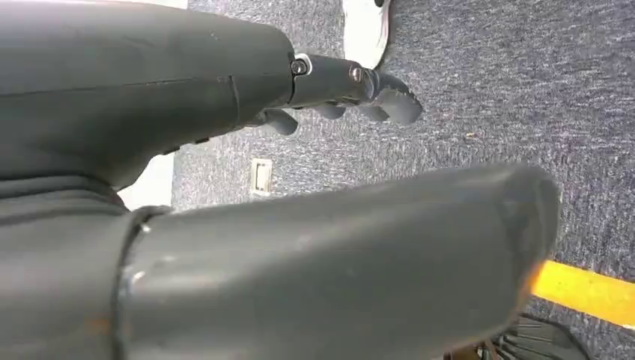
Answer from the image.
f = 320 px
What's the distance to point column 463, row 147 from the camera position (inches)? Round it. Approximately 20 inches.
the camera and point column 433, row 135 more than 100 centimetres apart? Nope.
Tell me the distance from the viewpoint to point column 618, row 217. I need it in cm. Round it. Approximately 38 centimetres.
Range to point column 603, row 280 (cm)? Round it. Approximately 39 centimetres.
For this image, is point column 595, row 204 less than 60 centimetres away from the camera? Yep.
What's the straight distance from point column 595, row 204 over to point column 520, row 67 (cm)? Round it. Approximately 20 centimetres.
